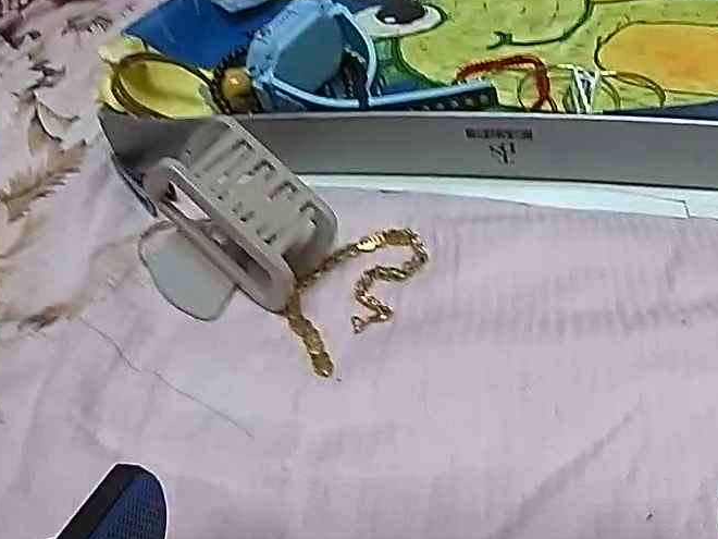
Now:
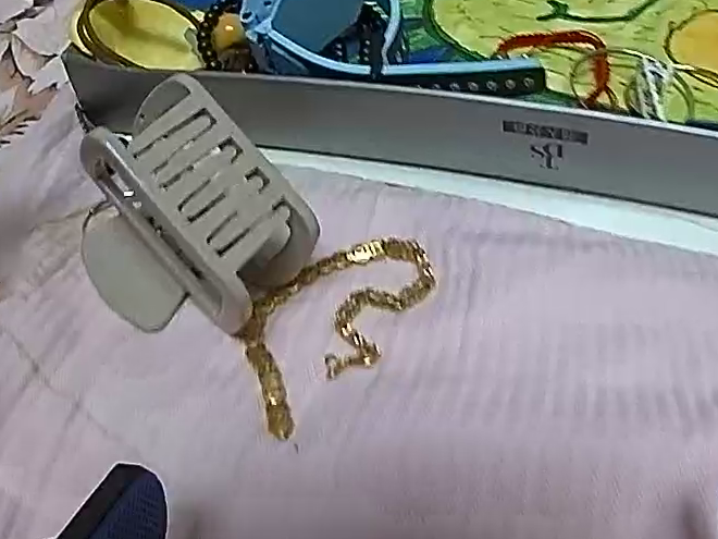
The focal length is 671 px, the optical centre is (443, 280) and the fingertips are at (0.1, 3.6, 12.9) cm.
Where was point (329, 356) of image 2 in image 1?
[354, 317]
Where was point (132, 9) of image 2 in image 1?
[149, 71]
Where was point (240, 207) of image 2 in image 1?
[277, 210]
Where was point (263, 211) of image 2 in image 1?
[294, 213]
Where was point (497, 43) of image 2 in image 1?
[456, 71]
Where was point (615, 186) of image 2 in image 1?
[558, 171]
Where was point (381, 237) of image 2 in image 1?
[382, 230]
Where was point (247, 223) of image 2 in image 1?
[283, 222]
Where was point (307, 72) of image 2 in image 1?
[306, 109]
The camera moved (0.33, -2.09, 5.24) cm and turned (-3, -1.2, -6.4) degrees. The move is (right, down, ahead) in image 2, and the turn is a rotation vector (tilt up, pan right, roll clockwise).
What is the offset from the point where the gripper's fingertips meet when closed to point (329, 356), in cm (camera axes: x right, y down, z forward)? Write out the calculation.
Same point in image 1: (354, 317)
Lens distortion: small
Corrected for the turn = (354, 317) rotated by (3, 1.2, 6.4) degrees = (367, 273)
Shift in y = 273 - 356 = -83 px
Pixels from centre = 273 - 280 = -7 px
Depth = (focal length * move down - pixels from centre * move ahead) / shift = (671 * (-2.09) - (-7) * 5.24) / (-83) = (-1402.39 - (-36.68)) / (-83) = -1365.71 / (-83) = 16.5 cm
Right of the camera = (x - centre x) * depth / focal length = (329 - 443) * 16.5 / 671 = -2.8 cm
Down from the camera = (y - centre y) * depth / focal length = (356 - 280) * 16.5 / 671 = 1.9 cm
From the fingertips = (right, down, depth) - fingertips = (-2.8, 1.9, 16.5) - (0.1, 3.6, 12.9) = (-2.9, -1.7, 3.6) cm
If I closed now, would that point be between the fingertips? no
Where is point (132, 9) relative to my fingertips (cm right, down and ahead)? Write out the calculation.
Same point in image 1: (149, 71)
Lens distortion: too large to triangulate
Depth by eye: about 23.7 cm
Right of the camera: about -12.7 cm
Down from the camera: about -11.1 cm
From the fingertips = (right, down, depth) - fingertips = (-12.7, -11.1, 23.7) - (0.1, 3.6, 12.9) = (-12.8, -14.7, 10.8) cm
If I closed now, would that point be between the fingertips? no
